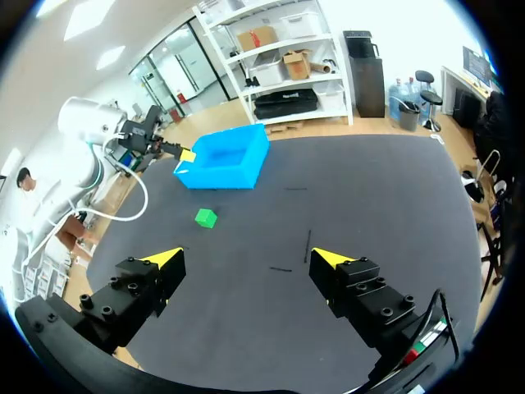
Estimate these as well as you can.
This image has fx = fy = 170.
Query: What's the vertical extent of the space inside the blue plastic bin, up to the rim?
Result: 0.070 meters.
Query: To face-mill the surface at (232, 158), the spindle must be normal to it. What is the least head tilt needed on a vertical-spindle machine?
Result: 2°.
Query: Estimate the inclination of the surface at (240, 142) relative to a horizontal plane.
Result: 85°.
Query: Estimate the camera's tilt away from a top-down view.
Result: 43°.
